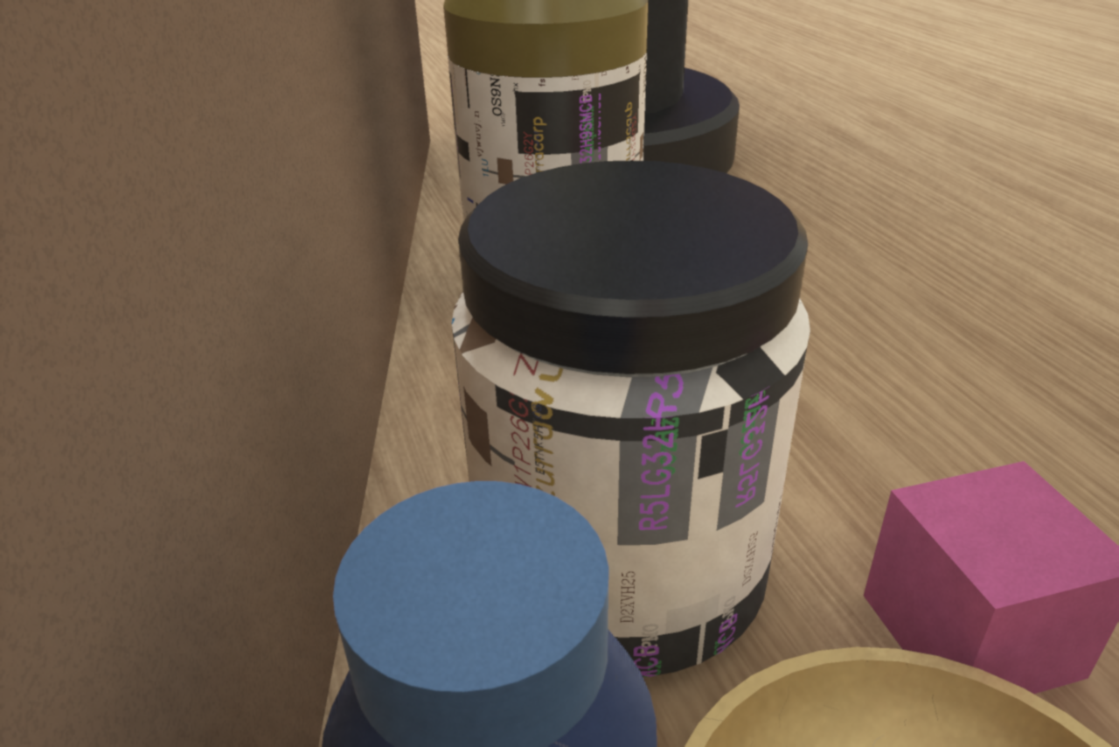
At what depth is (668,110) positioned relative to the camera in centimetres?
40.7

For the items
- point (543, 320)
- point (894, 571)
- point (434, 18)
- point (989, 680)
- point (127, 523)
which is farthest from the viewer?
point (434, 18)

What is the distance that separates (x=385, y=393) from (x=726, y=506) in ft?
0.496

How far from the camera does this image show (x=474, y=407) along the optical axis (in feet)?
0.538

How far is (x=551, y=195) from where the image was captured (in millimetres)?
172

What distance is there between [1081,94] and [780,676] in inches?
20.19

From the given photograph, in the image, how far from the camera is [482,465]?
171 mm

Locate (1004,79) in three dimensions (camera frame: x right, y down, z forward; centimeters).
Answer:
(29.0, -19.2, 55.6)

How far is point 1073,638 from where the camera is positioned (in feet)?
0.576

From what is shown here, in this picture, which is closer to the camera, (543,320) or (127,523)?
(127,523)

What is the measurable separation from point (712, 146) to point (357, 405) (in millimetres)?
237

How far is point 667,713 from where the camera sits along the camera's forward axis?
0.183 m

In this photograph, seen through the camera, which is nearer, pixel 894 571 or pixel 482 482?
pixel 482 482

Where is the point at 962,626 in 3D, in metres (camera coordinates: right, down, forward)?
(0.081, 0.051, 0.171)

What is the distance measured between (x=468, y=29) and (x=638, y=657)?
7.32 inches

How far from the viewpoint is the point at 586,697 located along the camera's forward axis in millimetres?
92

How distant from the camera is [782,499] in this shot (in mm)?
236

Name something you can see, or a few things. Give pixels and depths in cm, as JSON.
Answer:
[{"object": "jar", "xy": [641, 380], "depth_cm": 14.5}]
